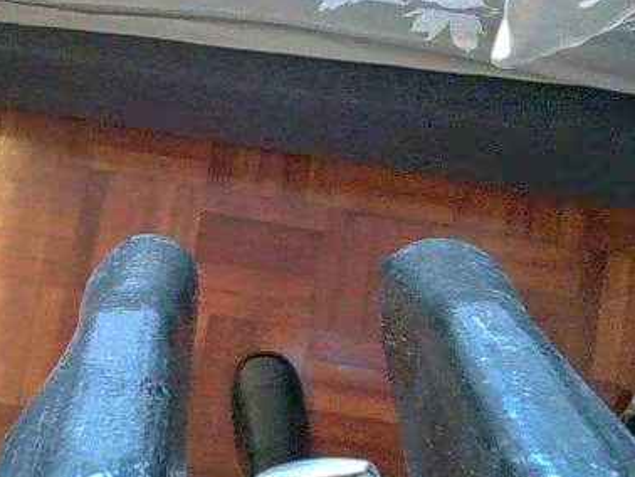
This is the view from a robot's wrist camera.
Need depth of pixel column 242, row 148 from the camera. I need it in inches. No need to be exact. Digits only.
28

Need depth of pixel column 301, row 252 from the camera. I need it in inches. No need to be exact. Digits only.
28

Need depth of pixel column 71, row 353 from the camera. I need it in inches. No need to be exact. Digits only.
3

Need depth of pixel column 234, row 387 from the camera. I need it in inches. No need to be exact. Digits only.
27

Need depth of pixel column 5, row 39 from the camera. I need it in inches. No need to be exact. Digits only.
18

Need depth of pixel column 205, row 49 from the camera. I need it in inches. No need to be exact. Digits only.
17

